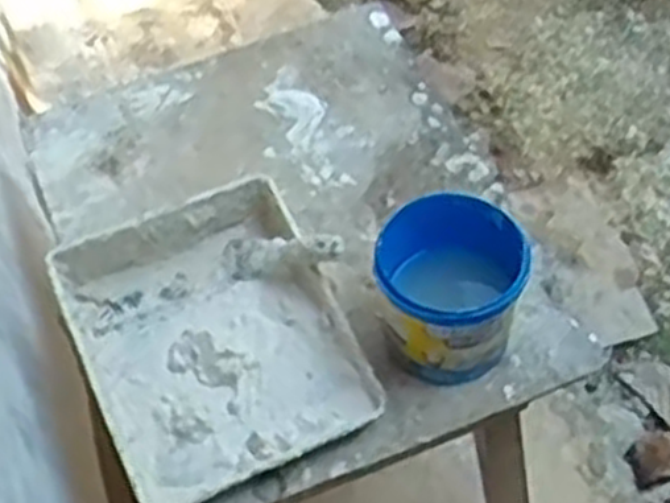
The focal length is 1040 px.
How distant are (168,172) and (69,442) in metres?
0.377

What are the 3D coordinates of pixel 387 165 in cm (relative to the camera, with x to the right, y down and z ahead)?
(7.1, -11.5, 140.0)

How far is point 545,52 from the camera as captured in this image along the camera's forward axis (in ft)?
8.003

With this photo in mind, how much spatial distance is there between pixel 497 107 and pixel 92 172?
1.194 meters

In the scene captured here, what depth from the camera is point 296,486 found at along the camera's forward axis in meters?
1.138

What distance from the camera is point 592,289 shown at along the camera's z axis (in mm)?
2018

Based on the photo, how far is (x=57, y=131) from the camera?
4.929 ft

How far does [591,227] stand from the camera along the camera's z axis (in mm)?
2139

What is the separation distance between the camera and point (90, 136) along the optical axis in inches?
58.60

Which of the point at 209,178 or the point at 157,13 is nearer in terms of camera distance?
the point at 209,178

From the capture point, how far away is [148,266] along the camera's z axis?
1341mm

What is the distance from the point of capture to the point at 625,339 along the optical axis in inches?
76.60

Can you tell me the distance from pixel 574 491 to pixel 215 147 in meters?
0.782

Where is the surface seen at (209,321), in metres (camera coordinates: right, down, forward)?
(-0.146, 0.083, 1.247)

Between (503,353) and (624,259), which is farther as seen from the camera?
(624,259)

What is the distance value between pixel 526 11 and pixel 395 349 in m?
1.576

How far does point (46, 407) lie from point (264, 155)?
1.411ft

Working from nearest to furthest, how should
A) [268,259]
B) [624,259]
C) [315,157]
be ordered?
[268,259], [315,157], [624,259]

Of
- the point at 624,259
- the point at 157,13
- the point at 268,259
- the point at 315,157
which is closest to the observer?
the point at 268,259

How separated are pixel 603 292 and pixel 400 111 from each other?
2.486 ft

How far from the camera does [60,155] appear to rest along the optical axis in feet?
4.841

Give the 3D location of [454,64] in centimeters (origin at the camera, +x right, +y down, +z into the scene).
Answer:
(28.9, -45.2, 251.3)

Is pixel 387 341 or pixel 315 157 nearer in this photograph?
pixel 387 341
